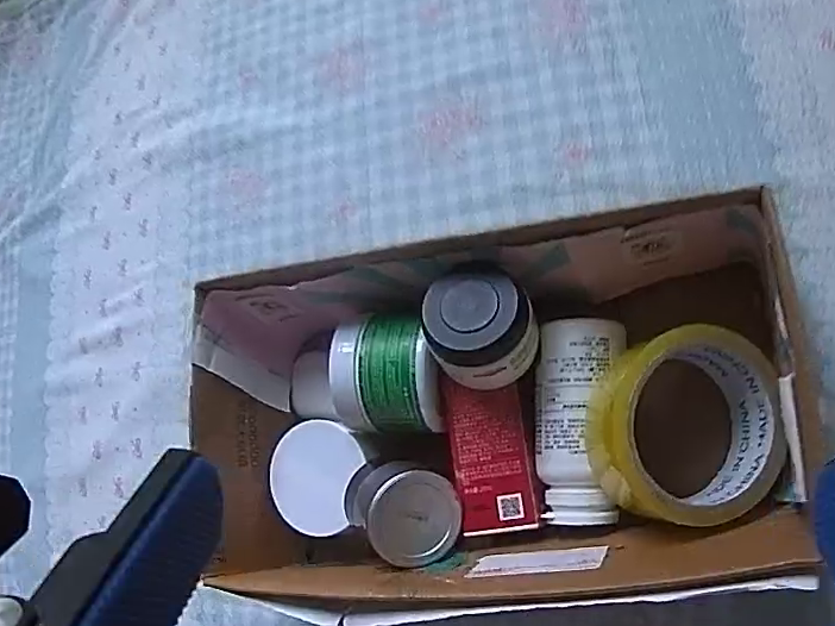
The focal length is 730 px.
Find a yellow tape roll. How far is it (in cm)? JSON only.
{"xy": [690, 426], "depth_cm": 38.1}
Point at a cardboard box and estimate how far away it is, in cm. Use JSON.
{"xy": [512, 575], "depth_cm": 31.8}
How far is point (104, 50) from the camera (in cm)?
64.6
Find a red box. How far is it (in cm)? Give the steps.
Position in the image: (494, 456)
Opposite edges: (450, 462), (532, 452)
Size in pixels = √((532 − 450)² + (462 − 452)²) = 83 px
True size ≈ 4.5 cm
Distance from the camera = focal length × true size ÷ size in pixels = 730 × 4.5 ÷ 83 = 39.6 cm
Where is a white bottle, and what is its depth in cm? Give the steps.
Position in the image: (571, 408)
Opposite edges: (573, 526), (582, 318)
Size in pixels = √((582 − 573)² + (526 − 318)²) = 208 px
True size ≈ 10.8 cm
Distance from the camera = focal length × true size ÷ size in pixels = 730 × 10.8 ÷ 208 = 37.9 cm
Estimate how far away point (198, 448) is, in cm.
36.6
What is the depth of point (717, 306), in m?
0.394
